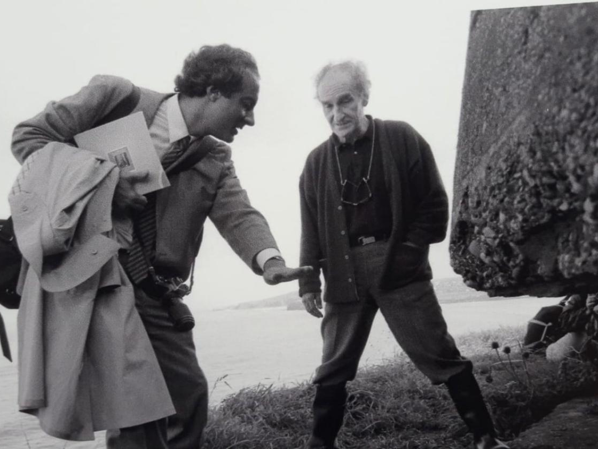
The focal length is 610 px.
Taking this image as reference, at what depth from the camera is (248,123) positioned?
71.5 inches

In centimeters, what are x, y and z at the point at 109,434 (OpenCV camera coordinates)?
(-49, 54, 154)

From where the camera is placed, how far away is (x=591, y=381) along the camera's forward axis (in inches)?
103

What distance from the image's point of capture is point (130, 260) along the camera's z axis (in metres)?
1.67

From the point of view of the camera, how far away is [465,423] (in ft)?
7.47

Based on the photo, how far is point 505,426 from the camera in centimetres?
244

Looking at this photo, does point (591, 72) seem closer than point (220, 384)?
Yes

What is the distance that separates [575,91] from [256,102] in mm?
932

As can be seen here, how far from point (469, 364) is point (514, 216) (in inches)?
37.4

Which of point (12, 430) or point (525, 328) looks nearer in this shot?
point (12, 430)

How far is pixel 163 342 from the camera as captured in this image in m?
1.79

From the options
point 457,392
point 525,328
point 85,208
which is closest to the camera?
point 85,208

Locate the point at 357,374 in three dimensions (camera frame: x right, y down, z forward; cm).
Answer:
(32, 83, 334)

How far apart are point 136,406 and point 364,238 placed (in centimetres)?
109

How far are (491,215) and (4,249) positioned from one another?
3.88 feet

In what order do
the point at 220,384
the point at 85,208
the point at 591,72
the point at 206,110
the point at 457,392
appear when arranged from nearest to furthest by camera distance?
the point at 591,72 → the point at 85,208 → the point at 206,110 → the point at 457,392 → the point at 220,384

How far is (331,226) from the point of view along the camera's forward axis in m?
2.28

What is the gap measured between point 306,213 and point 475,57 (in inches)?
39.1

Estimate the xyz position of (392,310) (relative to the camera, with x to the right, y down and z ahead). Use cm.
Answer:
(33, 31, 218)

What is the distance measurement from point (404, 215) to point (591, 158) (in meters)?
1.06

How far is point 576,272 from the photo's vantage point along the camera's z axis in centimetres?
120

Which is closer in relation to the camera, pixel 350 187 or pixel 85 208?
pixel 85 208

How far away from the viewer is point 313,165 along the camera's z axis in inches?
95.2
